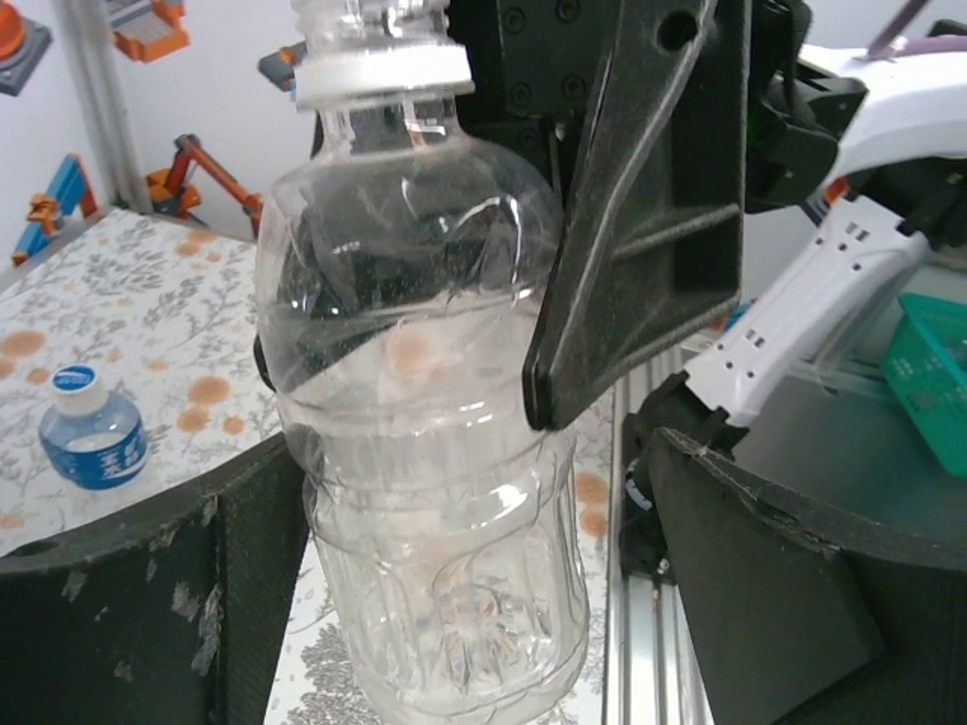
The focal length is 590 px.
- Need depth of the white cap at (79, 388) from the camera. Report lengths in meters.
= 0.392
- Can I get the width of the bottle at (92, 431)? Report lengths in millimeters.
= 82
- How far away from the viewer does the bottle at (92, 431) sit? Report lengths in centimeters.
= 40.8
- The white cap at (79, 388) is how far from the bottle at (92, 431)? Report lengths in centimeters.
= 3.4
